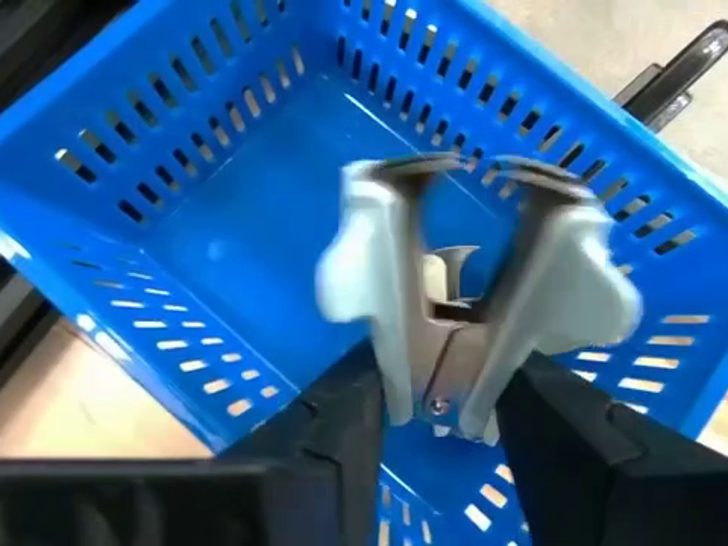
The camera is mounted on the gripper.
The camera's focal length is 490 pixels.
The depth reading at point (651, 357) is 12 cm.
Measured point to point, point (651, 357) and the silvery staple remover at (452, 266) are 6 cm apart.
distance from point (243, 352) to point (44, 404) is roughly 6 cm
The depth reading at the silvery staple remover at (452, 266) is 16 cm.
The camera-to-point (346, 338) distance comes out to 15 cm.
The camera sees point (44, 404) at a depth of 15 cm.
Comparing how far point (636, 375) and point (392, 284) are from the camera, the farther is point (636, 375).
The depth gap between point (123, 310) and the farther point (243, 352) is 4 cm.
